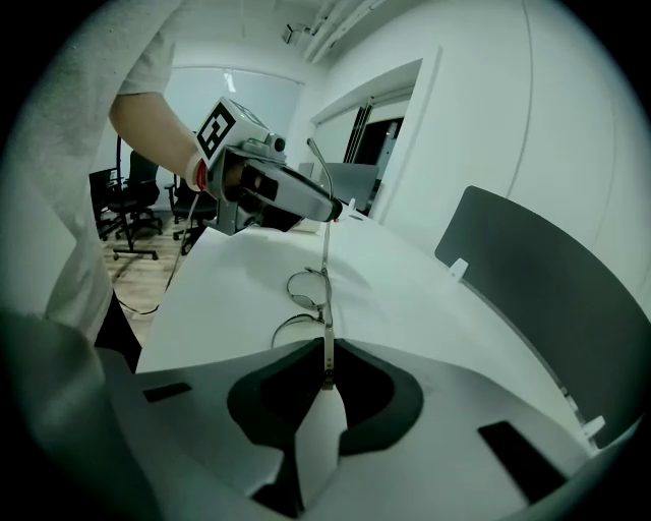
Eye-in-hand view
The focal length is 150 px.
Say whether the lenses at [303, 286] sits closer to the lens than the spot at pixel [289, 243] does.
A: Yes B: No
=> A
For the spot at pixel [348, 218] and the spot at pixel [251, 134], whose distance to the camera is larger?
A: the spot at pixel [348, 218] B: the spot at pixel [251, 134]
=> A
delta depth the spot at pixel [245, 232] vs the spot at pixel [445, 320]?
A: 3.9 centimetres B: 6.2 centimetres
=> B
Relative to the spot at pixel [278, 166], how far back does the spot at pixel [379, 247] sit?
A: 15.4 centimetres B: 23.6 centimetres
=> B
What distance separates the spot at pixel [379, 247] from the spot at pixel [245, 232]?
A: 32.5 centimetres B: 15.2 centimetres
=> A
